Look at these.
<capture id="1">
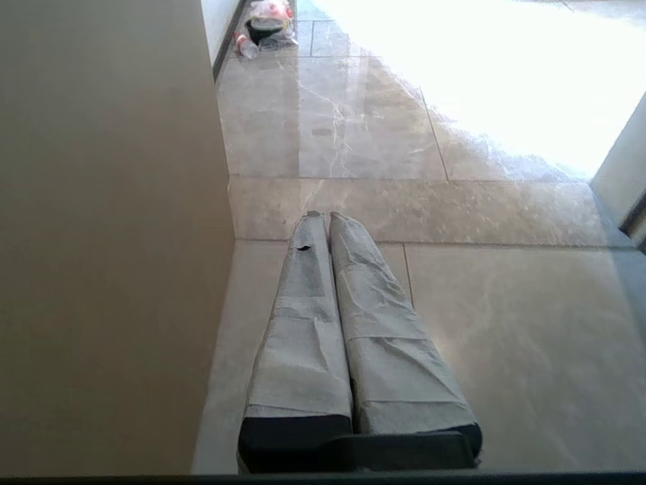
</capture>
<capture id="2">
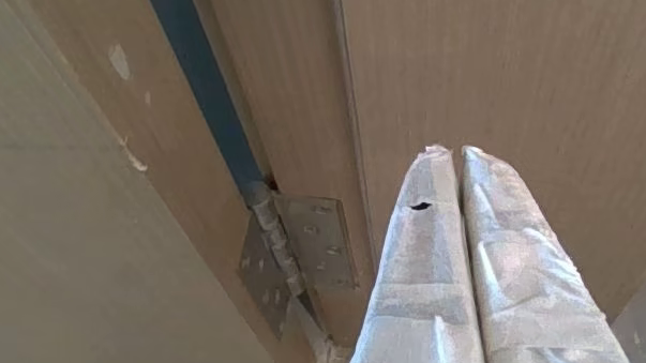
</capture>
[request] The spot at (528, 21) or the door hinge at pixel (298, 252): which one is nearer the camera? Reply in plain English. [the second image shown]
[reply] It looks like the spot at (528, 21) is nearer.
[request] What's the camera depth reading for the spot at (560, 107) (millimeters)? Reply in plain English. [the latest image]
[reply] About 302 millimetres from the camera.
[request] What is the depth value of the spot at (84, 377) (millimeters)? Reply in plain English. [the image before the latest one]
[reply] Roughly 363 millimetres.
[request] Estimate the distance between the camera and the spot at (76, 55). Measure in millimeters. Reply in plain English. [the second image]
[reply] 247 millimetres from the camera.
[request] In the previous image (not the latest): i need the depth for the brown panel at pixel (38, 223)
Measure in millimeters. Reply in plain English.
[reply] 302 millimetres.
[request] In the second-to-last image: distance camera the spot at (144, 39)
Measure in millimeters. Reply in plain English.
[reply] About 492 millimetres from the camera.
